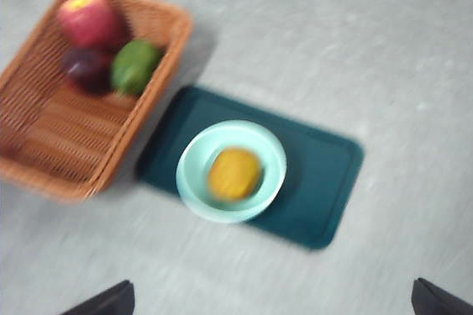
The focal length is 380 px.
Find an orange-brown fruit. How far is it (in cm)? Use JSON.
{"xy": [233, 174], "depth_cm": 44.0}
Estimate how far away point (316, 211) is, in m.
0.470
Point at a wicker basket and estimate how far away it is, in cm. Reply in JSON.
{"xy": [48, 126], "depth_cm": 50.9}
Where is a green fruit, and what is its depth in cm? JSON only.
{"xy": [134, 66], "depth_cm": 47.7}
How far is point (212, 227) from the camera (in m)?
0.471
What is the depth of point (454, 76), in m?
0.533
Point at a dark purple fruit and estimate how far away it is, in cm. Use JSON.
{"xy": [86, 68], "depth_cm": 47.2}
